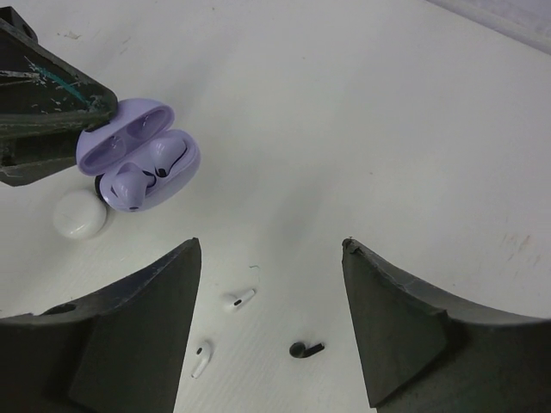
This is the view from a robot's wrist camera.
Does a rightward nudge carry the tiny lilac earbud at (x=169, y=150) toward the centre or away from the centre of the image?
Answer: toward the centre
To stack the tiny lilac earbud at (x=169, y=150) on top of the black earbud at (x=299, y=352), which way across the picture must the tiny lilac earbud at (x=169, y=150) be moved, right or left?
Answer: right
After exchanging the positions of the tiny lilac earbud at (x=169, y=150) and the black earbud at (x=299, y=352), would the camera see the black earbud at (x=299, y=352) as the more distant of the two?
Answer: no
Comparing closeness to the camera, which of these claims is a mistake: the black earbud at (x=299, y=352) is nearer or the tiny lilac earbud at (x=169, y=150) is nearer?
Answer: the black earbud is nearer
